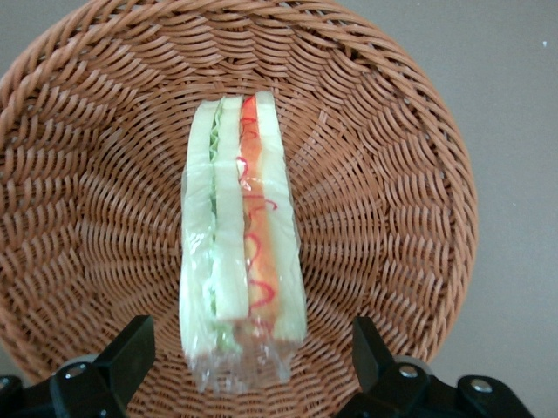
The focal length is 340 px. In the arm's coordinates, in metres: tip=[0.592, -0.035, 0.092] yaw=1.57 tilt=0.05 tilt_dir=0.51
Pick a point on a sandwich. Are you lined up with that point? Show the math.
Sandwich: pixel (243, 252)
Where the gripper would land: (256, 321)
Offset right in the image ≈ -0.003 m
Offset up in the image ≈ 0.041 m
Image right, in the arm's axes = (cos(yaw), sin(yaw)) = (cos(1.57), sin(1.57)) = (0.001, 1.000)
Image up, in the arm's axes = (-sin(yaw), cos(yaw)) = (-1.000, 0.001)
Move = offset right * image right + offset up * image up = -0.003 * (0.001, 1.000) + 0.041 * (-1.000, 0.001) = (-0.041, -0.003) m
New position = tip + move = (0.592, -0.035) + (-0.041, -0.003) = (0.551, -0.038) m
Distance to move = sqrt((-0.041)^2 + (-0.003)^2) = 0.041 m
Lined up (within 0.02 m)? 0.041 >= 0.02, so no
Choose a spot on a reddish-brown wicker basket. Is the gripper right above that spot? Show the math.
Reddish-brown wicker basket: pixel (383, 174)
Where the gripper would land: (256, 321)
Offset right in the image ≈ 0.084 m
Offset up in the image ≈ 0.062 m
Image right, in the arm's axes = (cos(yaw), sin(yaw)) = (cos(1.57), sin(1.57)) = (0.001, 1.000)
Image up, in the arm's axes = (-sin(yaw), cos(yaw)) = (-1.000, 0.001)
Move = offset right * image right + offset up * image up = 0.084 * (0.001, 1.000) + 0.062 * (-1.000, 0.001) = (-0.062, 0.084) m
New position = tip + move = (0.592, -0.035) + (-0.062, 0.084) = (0.530, 0.049) m
Distance to move = sqrt((-0.062)^2 + 0.084^2) = 0.104 m
Lined up (within 0.02 m)? 0.104 >= 0.02, so no
